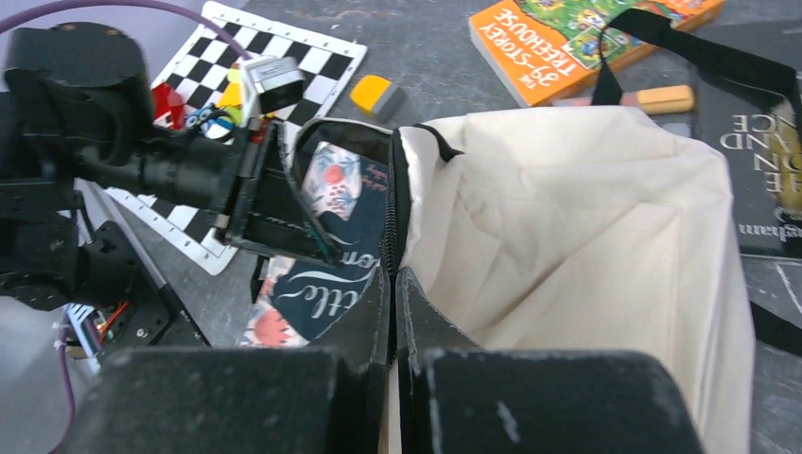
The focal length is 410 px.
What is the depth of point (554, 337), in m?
0.30
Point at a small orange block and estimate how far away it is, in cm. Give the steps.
Pixel: (374, 95)
Edges: (359, 81), (395, 111)
Apparent size = √((395 − 359)² + (111 − 81)²) = 47 px
Actual size ≈ 5.6 cm
Distance = focal length × actual size / apparent size = 410 × 5.6 / 47 = 48.9 cm
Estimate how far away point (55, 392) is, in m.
0.48
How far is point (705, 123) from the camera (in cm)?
34.4
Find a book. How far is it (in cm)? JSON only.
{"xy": [322, 284], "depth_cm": 31.9}
